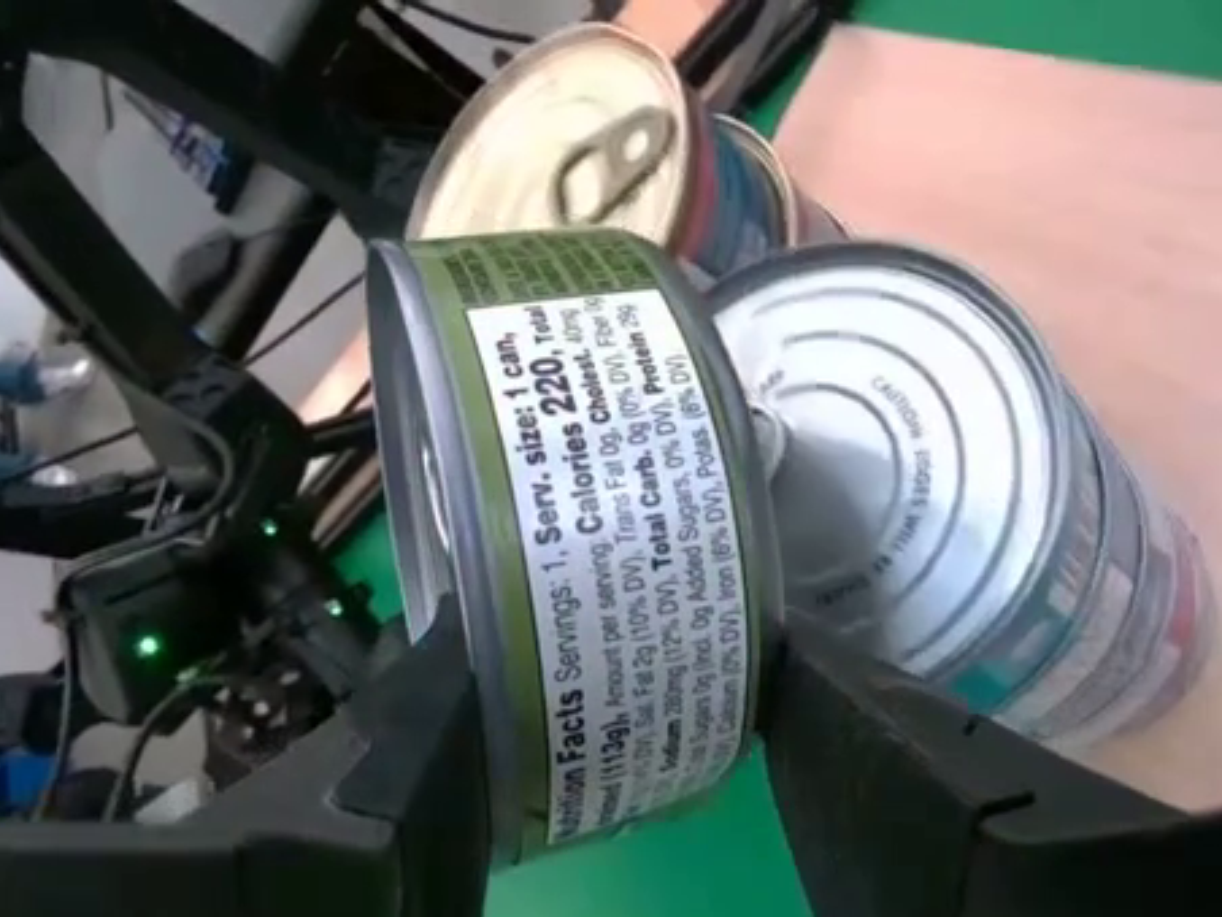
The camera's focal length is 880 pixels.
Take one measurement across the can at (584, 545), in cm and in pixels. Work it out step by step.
True size ~ 7.0 cm
Endpoints: (530, 234), (632, 817)
Apparent size = sqrt((632 - 530)**2 + (817 - 234)**2) = 592 px
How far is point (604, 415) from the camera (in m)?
0.09
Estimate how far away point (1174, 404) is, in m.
0.24
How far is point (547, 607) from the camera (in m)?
0.09
